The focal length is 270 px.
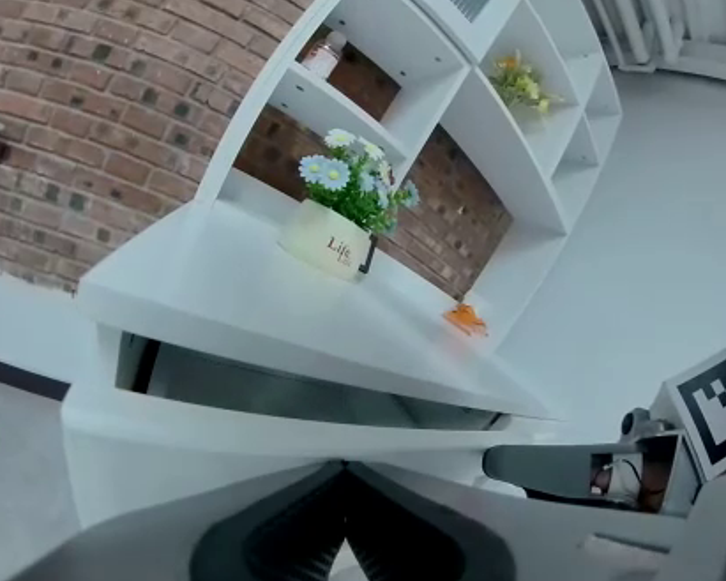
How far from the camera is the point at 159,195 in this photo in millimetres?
556

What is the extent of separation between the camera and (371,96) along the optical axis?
0.695m

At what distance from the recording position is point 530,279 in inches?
35.89

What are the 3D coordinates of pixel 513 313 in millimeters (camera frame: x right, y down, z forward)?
(554, 72, 918)

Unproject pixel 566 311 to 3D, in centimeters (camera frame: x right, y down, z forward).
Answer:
(91.4, 6.8, 105.0)

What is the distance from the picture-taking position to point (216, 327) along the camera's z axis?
0.321 feet

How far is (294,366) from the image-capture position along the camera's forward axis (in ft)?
0.386

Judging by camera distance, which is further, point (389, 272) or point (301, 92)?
point (389, 272)

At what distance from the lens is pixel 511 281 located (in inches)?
38.05

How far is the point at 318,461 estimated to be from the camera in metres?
0.098

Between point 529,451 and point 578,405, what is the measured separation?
112.3 centimetres

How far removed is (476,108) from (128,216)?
901 mm

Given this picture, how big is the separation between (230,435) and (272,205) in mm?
621

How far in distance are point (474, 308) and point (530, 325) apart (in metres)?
0.389

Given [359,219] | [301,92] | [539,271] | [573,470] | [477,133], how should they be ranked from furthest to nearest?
[539,271]
[477,133]
[301,92]
[359,219]
[573,470]

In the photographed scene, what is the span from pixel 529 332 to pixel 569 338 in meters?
0.186

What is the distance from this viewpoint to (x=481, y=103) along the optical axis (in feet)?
1.844

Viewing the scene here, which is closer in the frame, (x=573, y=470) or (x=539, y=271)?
(x=573, y=470)

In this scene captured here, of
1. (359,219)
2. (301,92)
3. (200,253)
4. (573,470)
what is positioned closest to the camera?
(573,470)

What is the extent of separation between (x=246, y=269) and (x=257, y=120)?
24.01 inches

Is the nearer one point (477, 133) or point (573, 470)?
point (573, 470)

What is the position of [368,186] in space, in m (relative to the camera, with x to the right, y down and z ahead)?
(0.008, -0.135, 0.341)

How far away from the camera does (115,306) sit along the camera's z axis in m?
0.074
